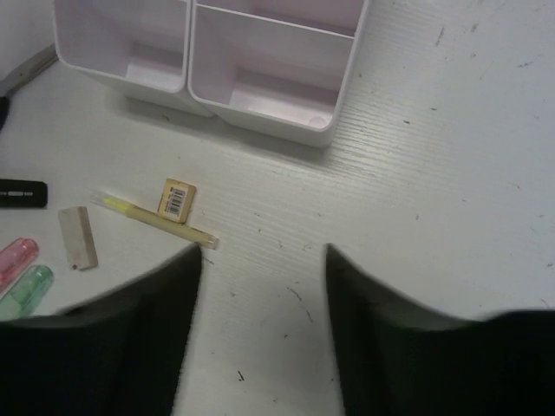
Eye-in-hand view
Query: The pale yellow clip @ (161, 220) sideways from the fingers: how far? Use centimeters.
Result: Left 9.2 cm.
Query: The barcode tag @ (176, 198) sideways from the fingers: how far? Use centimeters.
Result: Left 7.7 cm.
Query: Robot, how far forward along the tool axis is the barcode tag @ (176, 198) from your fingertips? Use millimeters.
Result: ~102 mm.
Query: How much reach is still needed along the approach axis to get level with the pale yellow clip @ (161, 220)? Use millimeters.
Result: ~93 mm.
